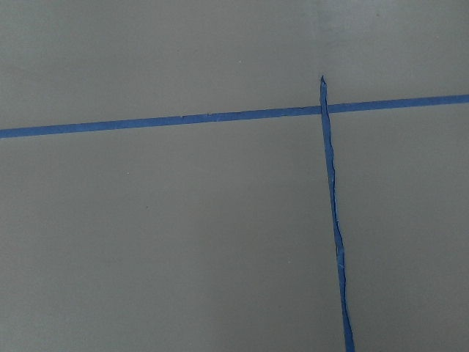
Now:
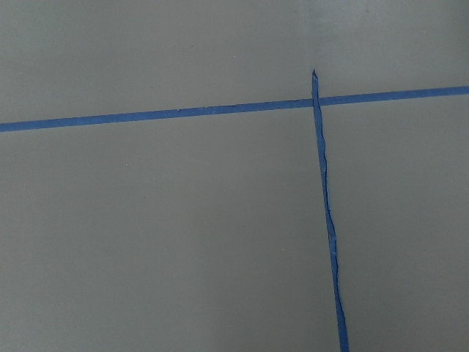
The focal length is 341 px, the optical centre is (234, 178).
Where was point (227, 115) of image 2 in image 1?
[232, 122]
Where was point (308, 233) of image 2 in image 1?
[315, 245]
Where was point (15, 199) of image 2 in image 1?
[13, 207]
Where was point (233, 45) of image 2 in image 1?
[239, 49]
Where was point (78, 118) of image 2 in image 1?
[79, 124]
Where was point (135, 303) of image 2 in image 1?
[137, 316]
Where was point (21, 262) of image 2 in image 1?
[19, 272]
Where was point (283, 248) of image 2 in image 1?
[289, 261]
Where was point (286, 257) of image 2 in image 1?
[292, 269]
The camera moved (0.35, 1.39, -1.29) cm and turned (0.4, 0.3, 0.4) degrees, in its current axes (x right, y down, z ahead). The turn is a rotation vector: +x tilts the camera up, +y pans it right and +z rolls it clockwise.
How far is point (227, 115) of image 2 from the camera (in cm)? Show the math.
Match in image 1: (232, 122)
Lens distortion: small
Corrected for the turn = (232, 122) rotated by (-0.4, -0.3, -0.4) degrees = (230, 124)
Disparity in y = 124 − 115 = 9 px, too small to triangulate
Depth ≈ 40.9 cm
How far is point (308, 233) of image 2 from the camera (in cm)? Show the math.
Match in image 1: (315, 245)
Lens distortion: small
Corrected for the turn = (315, 245) rotated by (-0.4, -0.3, -0.4) degrees = (314, 247)
Disparity in y = 247 − 233 = 14 px
Pixels from centre = 247 − 178 = 69 px
Depth = (focal length × move down − pixels from centre × move ahead) ÷ disparity = (341 × 1.39 − 69 × (-1.29)) ÷ 14 = (473.99 − (-89.01)) ÷ 14 = 563 ÷ 14 = 40.2 cm
